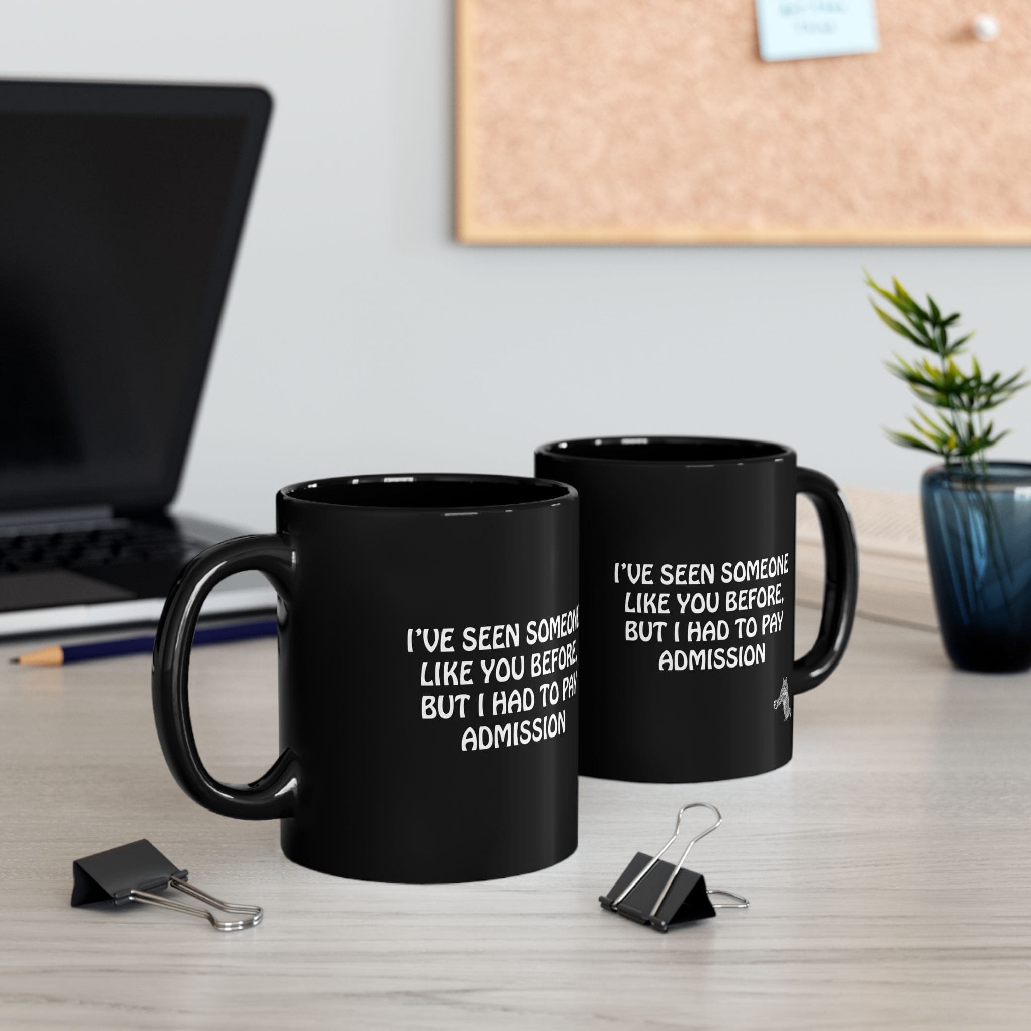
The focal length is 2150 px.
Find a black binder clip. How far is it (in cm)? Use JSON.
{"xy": [147, 879], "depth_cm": 55.4}
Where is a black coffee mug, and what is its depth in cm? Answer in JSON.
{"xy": [406, 676], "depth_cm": 54.9}
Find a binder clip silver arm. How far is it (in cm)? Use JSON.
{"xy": [677, 868], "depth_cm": 54.8}
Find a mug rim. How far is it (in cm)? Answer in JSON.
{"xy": [435, 479], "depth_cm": 61.8}
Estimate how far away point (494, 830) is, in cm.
55.8
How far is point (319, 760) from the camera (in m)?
0.559
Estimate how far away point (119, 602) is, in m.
0.853
